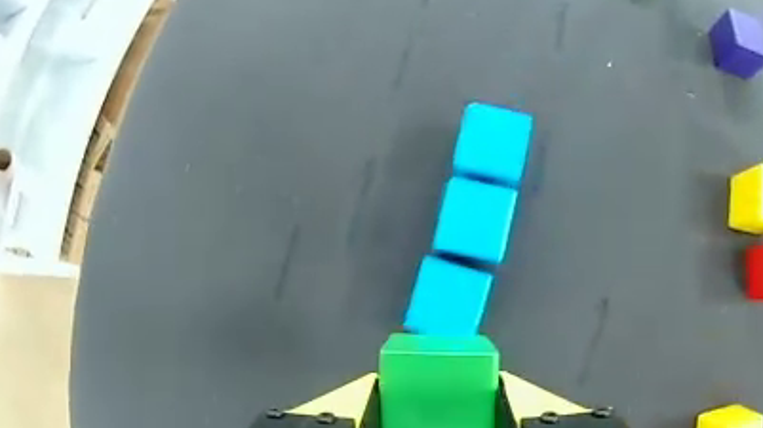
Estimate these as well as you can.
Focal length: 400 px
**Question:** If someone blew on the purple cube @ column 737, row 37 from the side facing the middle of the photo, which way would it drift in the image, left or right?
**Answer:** right

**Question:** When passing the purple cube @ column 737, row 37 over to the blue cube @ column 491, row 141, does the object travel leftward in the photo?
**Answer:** yes

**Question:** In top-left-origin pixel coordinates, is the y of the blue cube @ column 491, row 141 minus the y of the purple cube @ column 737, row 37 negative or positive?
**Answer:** positive

